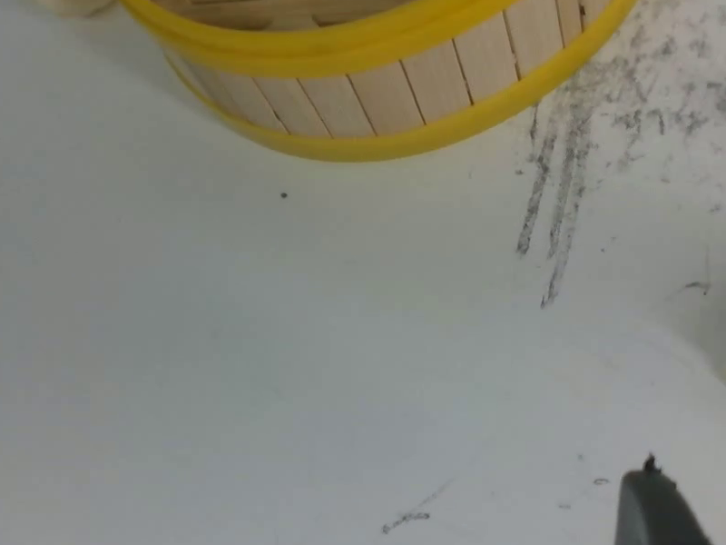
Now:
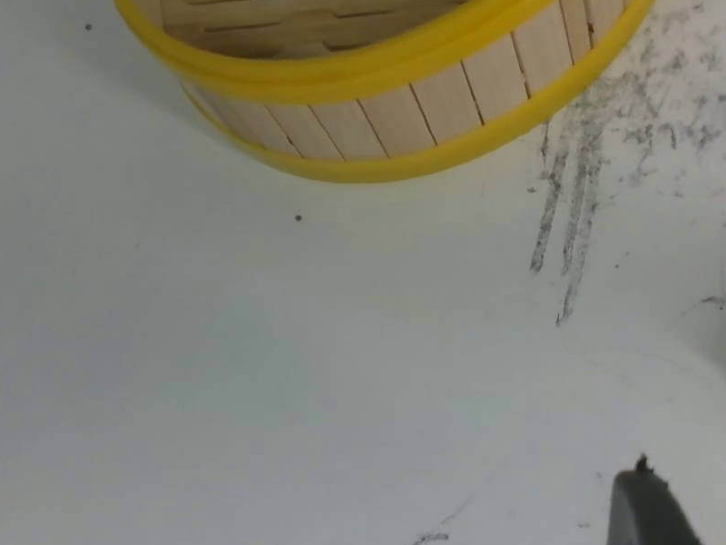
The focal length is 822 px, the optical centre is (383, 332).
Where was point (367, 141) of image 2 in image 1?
[355, 118]
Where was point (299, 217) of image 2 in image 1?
[284, 195]
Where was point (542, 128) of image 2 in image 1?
[531, 111]
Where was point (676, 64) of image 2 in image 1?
[666, 50]
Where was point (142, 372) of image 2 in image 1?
[121, 348]
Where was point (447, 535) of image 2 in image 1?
[428, 514]
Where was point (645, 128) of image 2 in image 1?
[634, 113]
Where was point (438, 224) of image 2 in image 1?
[425, 205]
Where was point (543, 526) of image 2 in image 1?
[523, 507]
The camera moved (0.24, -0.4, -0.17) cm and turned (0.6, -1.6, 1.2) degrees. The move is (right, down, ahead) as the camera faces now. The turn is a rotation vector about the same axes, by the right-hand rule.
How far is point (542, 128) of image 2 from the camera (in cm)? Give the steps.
Match in image 1: (531, 111)
Lens distortion: small
Without the rotation = (531, 111) rotated by (-0.6, 1.6, -1.2) degrees = (550, 116)
Disparity in y = 116 - 128 = -12 px
Pixels from centre = 116 - 332 = -216 px
Depth = (focal length * move down - pixels from centre * move ahead) / disparity = (822 * (-0.4) - (-216) * (-0.17)) / (-12) = (-328.8 - 36.72) / (-12) = -365.52 / (-12) = 30.5 cm
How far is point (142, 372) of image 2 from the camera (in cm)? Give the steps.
Match in image 1: (121, 348)
Lens distortion: small
Without the rotation = (121, 348) rotated by (-0.6, 1.6, -1.2) degrees = (146, 362)
Disparity in y = 362 - 372 = -10 px
Pixels from centre = 362 - 332 = 30 px
Depth = (focal length * move down - pixels from centre * move ahead) / disparity = (822 * (-0.4) - 30 * (-0.17)) / (-10) = (-328.8 - (-5.1)) / (-10) = -323.7 / (-10) = 32.4 cm
